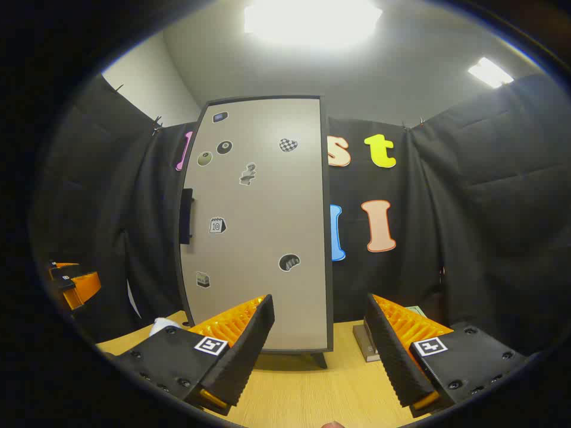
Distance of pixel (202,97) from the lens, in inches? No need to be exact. 84
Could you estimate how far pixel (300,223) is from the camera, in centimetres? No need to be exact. 42
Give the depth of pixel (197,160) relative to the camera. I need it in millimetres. 471
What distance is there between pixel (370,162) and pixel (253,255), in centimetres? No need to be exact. 103
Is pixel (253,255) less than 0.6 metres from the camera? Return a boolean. true
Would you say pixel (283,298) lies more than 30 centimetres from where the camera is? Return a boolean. true
